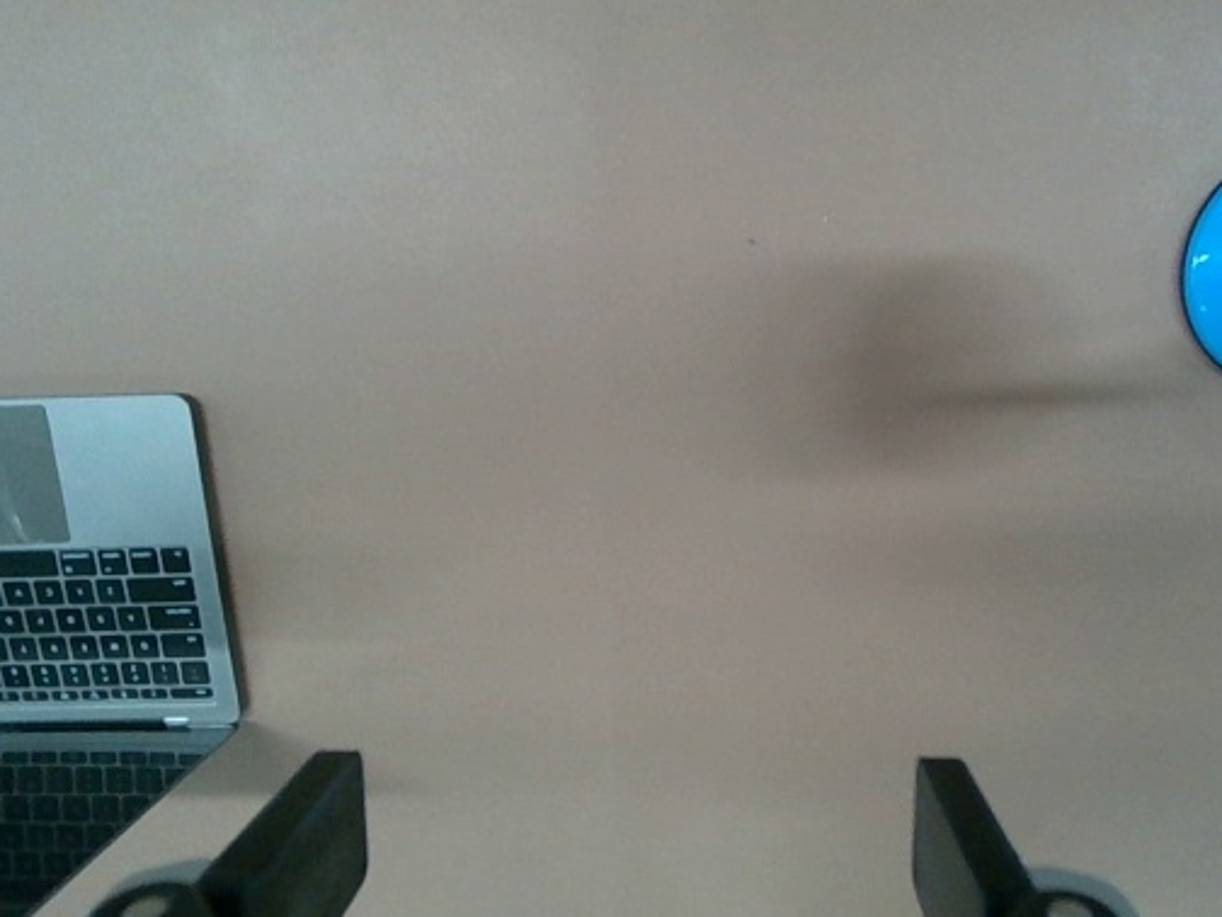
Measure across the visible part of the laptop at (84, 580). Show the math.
Real span ≈ 25.2 cm
Edge pixels: (84, 399), (84, 862)
Span in pixels = 862 − 399 = 463 px
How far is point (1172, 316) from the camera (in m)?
0.53
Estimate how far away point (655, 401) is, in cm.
54.5
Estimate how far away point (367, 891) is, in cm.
62.2
